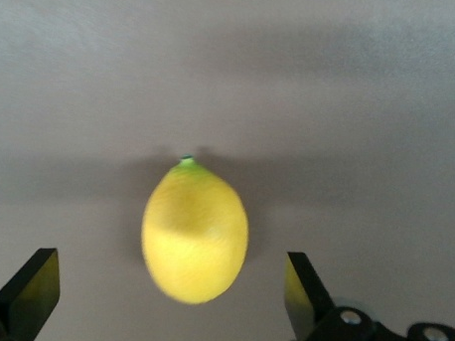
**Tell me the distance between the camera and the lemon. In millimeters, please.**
216 millimeters

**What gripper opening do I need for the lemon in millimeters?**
68 millimeters

